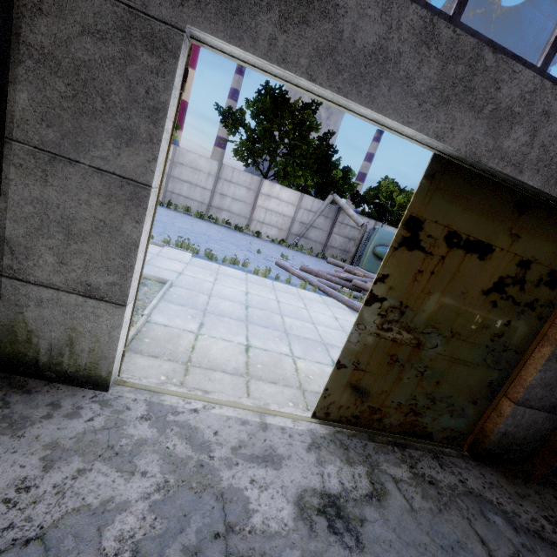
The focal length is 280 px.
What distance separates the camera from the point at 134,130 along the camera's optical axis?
8.38 feet

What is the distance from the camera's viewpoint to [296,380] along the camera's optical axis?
5102 millimetres

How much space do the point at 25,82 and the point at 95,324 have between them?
7.52ft

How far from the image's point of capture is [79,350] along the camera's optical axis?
3.17 metres

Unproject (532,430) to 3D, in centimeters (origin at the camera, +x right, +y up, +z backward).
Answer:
(405, -242, -445)

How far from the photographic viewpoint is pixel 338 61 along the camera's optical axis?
2.56 m

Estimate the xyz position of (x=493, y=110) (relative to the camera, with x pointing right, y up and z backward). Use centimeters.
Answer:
(219, 172, -285)

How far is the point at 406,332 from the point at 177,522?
3294mm

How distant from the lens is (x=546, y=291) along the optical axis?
12.8 ft

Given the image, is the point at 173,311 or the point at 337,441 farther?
the point at 173,311

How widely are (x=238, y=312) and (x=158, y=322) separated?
2.07m

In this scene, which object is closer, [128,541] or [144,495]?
[128,541]

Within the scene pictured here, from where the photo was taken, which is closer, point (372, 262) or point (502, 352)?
point (502, 352)

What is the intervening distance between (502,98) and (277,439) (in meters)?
4.59

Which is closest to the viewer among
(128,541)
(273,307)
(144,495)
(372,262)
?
(128,541)

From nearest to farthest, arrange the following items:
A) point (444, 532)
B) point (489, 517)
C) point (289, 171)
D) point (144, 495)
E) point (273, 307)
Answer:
point (144, 495) < point (444, 532) < point (489, 517) < point (273, 307) < point (289, 171)

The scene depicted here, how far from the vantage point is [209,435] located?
3.31 meters

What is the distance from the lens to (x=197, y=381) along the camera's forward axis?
13.9 ft

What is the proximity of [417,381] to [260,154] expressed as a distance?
21836 mm

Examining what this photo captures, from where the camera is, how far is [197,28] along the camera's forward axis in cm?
237

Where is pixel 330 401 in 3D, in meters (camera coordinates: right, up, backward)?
(0.76, -1.81, -4.08)

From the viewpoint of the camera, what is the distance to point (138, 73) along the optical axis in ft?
7.95

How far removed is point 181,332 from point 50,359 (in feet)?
7.37
